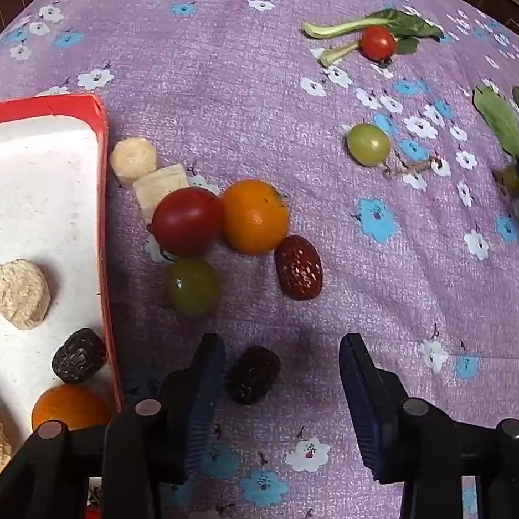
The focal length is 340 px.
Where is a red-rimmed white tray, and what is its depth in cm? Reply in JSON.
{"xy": [19, 200], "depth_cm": 14.3}
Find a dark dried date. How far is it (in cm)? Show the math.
Position in the image: (299, 268)
Endpoints: (292, 235), (306, 300)
Size in pixels = sqrt((306 - 292)^2 + (300 - 235)^2) = 66 px
True size ≈ 3.2 cm
Distance = focal length * true size / size in pixels = 340 * 3.2 / 66 = 16.5 cm
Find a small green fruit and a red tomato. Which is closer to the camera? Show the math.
Small green fruit: pixel (367, 140), depth ≈ 19.7 cm
Red tomato: pixel (185, 225), depth ≈ 13.3 cm
Comparison: 13.3 < 19.7
Closer to the camera: red tomato
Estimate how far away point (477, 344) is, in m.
0.19
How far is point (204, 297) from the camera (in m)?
0.14
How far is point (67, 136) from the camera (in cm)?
16.3
